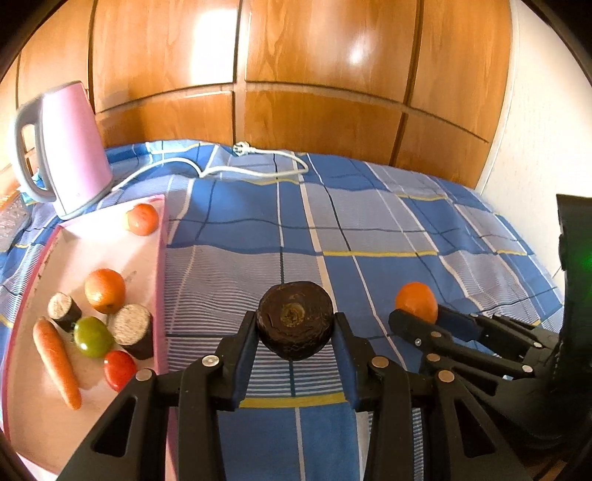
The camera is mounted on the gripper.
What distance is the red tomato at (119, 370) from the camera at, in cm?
10
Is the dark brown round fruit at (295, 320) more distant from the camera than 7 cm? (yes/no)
yes
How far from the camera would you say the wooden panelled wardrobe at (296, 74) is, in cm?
36
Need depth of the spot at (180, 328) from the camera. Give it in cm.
16
